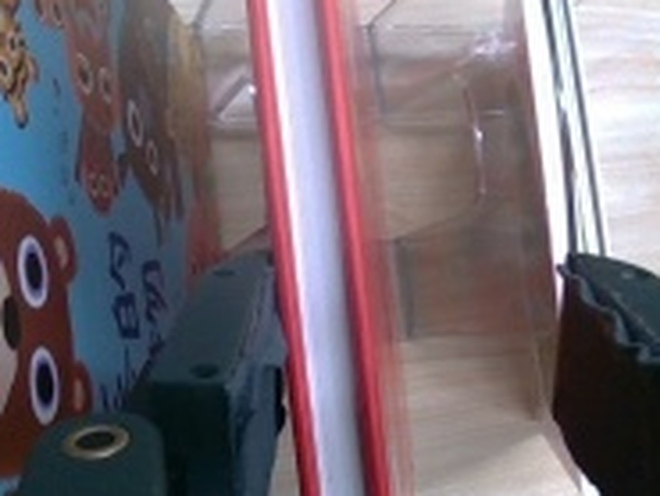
Distance of the spot at <426, 469> from the lens?

34.8 centimeters

Camera-to-spot at <604, 115> range?

40.3 centimeters

Checking: how far is the spot at <222, 26> from my camera right now?

33.3 centimeters

What is the distance between the camera and the spot at <601, 90>?

40.4 centimeters

Let me know the depth of the spot at <115, 23>.

19.4 centimeters

Order the spot at <551, 208> and the spot at <115, 365> by distance to the camera: which is closest?

the spot at <115, 365>

